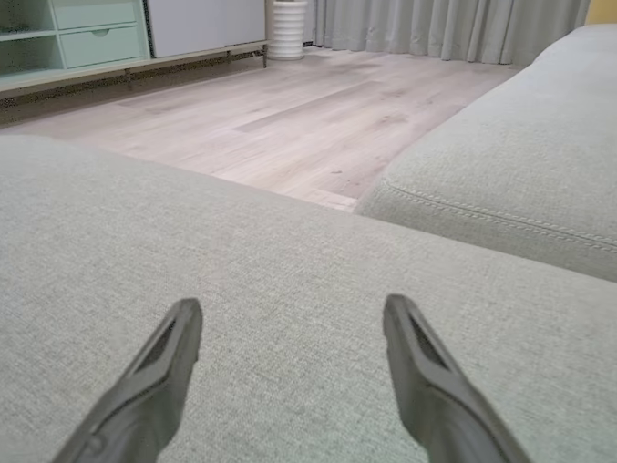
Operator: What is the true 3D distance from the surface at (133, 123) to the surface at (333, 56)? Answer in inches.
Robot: 77.5 in
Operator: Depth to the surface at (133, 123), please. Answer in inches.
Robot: 74.3 in
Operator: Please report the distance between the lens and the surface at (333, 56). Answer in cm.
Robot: 343.0 cm
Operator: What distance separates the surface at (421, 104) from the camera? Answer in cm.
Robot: 220.5 cm
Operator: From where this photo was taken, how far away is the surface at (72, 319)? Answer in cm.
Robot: 18.7 cm
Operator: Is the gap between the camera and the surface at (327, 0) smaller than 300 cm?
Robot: No
